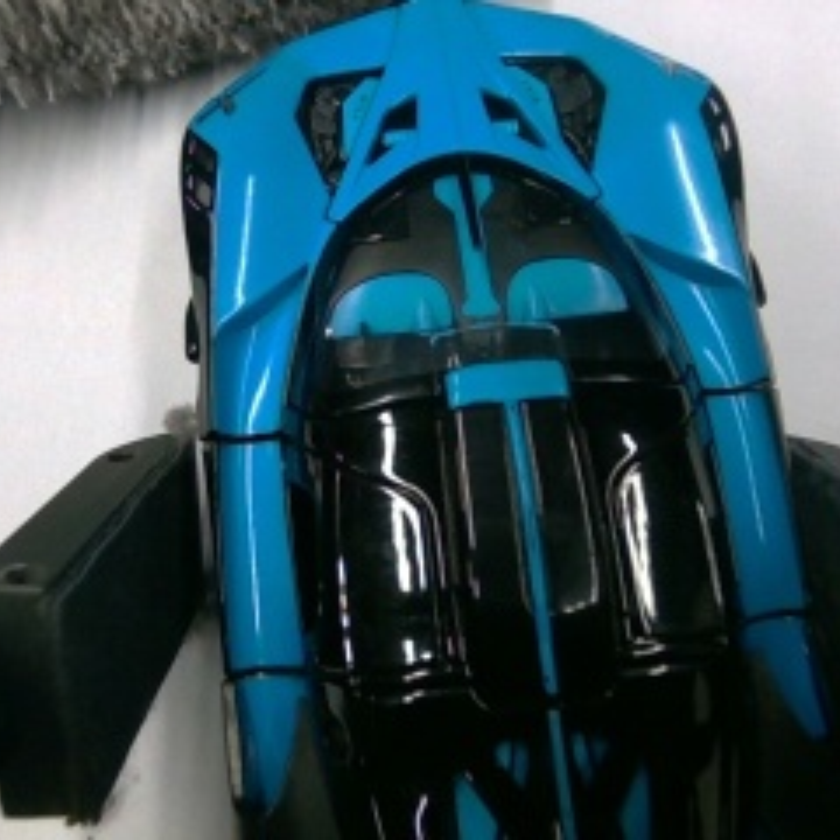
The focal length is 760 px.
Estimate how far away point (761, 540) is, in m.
0.070
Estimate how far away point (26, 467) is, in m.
0.104
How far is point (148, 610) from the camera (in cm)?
7.6
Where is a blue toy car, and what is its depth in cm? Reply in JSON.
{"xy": [495, 460], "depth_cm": 6.8}
